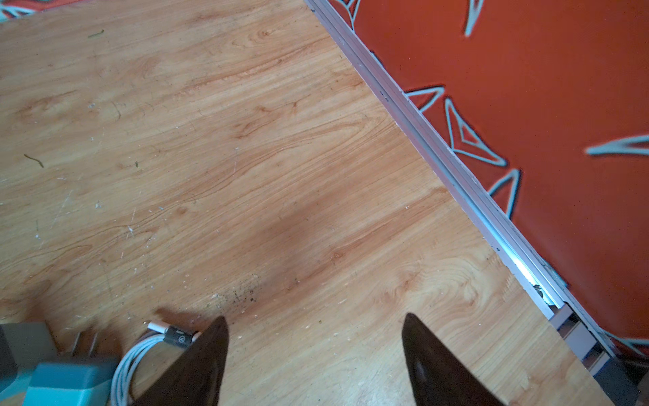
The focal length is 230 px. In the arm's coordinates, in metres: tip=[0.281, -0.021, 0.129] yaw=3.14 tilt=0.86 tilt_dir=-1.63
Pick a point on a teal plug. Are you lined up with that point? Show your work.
Teal plug: pixel (71, 381)
Going straight down, the gripper lands at: (309, 313)
Gap right in the image ≈ -0.163 m
Gap up in the image ≈ -0.039 m
Image right, in the arm's axes = (cos(yaw), sin(yaw)) = (cos(3.14), sin(3.14)) = (-1.000, 0.002)
Image up, in the arm's axes = (-sin(yaw), cos(yaw)) = (-0.002, -1.000)
Move = gap right × image right + gap up × image up = -0.163 × (-1.000, 0.002) + (-0.039) × (-0.002, -1.000) = (0.163, 0.039) m
Goal = tip + move = (0.281, -0.021) + (0.163, 0.039) = (0.444, 0.018) m
Length of the move = √(0.163² + 0.039²) = 0.168 m
Lined up (within 0.02 m)? 0.168 ≥ 0.02, so no
